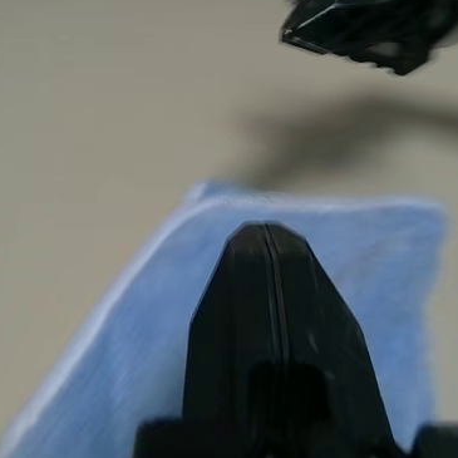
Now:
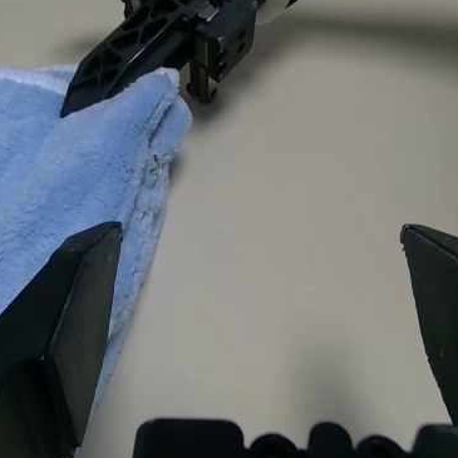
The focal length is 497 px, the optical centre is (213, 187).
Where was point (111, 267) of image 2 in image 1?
on the gripper
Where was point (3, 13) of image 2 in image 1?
[109, 84]
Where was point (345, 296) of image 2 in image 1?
out of view
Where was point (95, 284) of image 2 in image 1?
on the gripper
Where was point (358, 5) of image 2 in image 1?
out of view
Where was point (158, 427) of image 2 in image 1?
on the gripper
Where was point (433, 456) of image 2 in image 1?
on the gripper
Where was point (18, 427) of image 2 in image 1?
on the gripper
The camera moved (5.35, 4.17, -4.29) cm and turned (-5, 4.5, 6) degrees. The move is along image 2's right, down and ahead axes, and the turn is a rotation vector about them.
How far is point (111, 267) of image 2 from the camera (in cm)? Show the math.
In image 1: it moves with the camera, so can't triangulate
Depth ≈ 11.5 cm
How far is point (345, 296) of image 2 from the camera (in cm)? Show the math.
In image 1: out of view, so can't triangulate
Depth ≈ 20.6 cm
